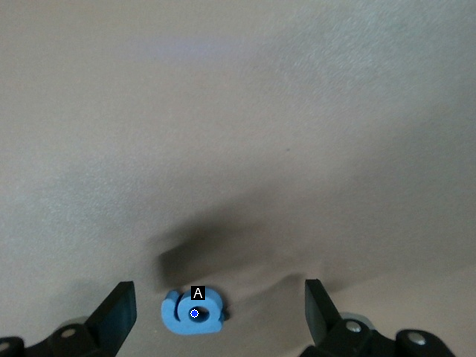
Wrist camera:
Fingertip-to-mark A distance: 2.2 cm.
